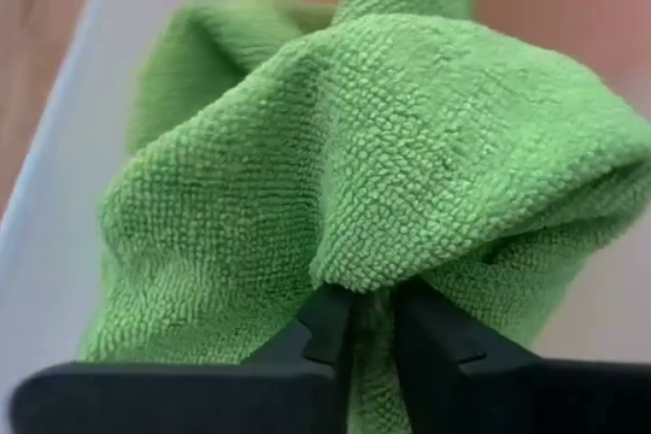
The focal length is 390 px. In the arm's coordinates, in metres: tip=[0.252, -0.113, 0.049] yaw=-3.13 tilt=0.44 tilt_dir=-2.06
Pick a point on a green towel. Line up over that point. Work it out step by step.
Green towel: pixel (409, 169)
Going straight down, the gripper lands at: (331, 268)
Error right in the picture ≈ -0.005 m, after correcting for the viewing angle (in raw pixels, the point is right of the landing spot)
Error up in the picture ≈ 0.028 m
Picture right, in the arm's axes = (cos(yaw), sin(yaw)) = (cos(-3.13), sin(-3.13)) = (-1.000, -0.012)
Picture up, in the arm's axes = (-sin(yaw), cos(yaw)) = (0.012, -1.000)
Move = error right * picture right + error up * picture up = -0.005 * (-1.000, -0.012) + 0.028 * (0.012, -1.000) = (0.005, -0.028) m
Goal = tip + move = (0.252, -0.113) + (0.005, -0.028) = (0.257, -0.141) m
Length of the move = sqrt(0.005^2 + (-0.028)^2) = 0.028 m
Lined up to begin with (within 0.02 m)? 0.028 >= 0.02, so no
